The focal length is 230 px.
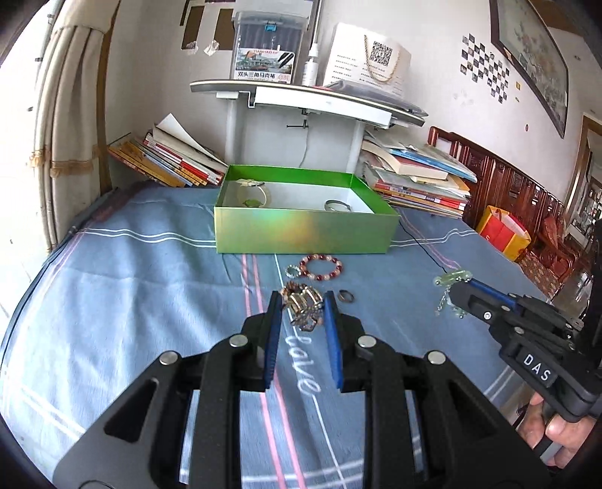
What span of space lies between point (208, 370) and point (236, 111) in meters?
0.580

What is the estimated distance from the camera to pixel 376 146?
545 mm

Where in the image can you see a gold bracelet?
(303,307)

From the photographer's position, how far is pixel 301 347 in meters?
0.214

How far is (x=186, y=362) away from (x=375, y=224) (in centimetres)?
32.1

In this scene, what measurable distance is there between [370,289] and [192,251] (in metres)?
0.258

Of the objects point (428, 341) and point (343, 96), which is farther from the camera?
point (343, 96)

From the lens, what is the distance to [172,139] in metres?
0.398

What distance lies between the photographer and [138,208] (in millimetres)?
386

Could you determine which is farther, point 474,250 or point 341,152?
point 341,152

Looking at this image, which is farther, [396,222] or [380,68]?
[380,68]

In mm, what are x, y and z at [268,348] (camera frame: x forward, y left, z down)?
(73, 11, 38)

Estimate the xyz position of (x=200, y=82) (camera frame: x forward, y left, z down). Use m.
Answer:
(0.294, 0.167, -0.261)

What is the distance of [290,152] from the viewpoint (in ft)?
2.163

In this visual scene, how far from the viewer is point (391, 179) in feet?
1.651

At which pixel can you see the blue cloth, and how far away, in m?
[124, 286], 0.227 m

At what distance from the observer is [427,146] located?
589mm

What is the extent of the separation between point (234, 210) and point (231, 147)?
0.344m

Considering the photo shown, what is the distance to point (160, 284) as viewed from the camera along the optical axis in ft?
0.810
